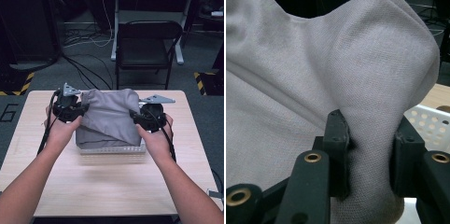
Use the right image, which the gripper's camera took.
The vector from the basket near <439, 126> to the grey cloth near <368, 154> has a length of 252 millimetres.
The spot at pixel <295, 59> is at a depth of 129 millimetres.
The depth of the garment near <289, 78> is 121 millimetres.
